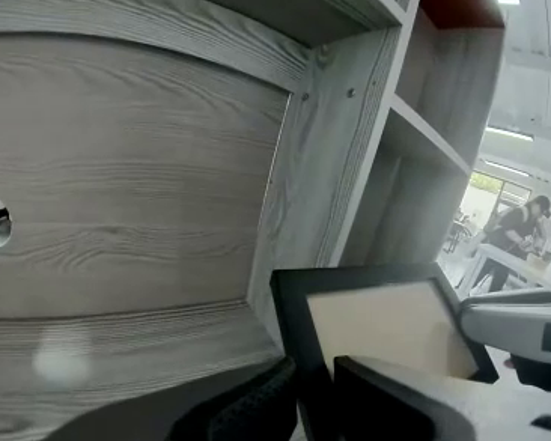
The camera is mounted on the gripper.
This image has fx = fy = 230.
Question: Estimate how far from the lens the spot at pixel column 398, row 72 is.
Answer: Depth: 14 cm.

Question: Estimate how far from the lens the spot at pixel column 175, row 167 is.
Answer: Depth: 23 cm.

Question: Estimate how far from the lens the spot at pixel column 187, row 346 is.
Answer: Depth: 22 cm.

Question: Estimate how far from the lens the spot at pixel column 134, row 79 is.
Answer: Depth: 18 cm.

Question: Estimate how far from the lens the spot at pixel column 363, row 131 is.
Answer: Depth: 16 cm.

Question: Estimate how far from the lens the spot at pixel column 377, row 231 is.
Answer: Depth: 42 cm.

